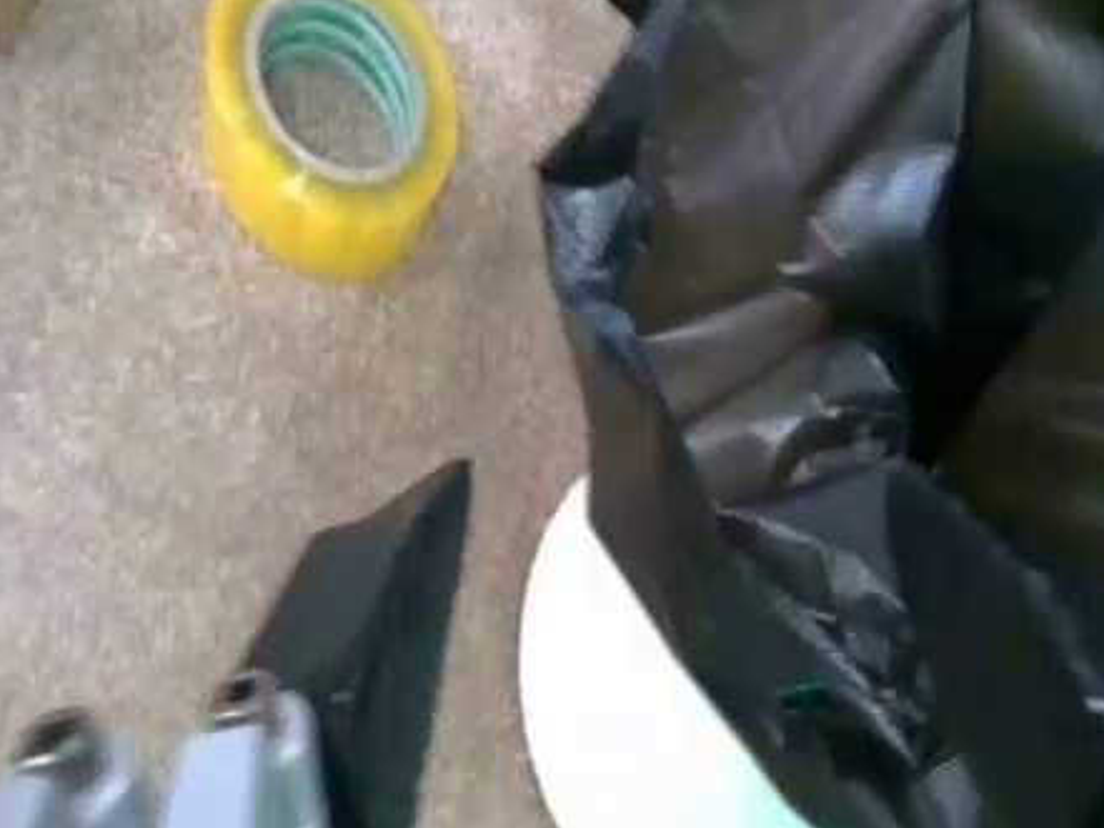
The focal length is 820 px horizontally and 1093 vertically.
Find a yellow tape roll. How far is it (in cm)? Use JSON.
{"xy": [296, 1], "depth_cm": 40.3}
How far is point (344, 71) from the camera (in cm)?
44.4
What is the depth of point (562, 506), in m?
0.460
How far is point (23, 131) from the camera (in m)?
0.365
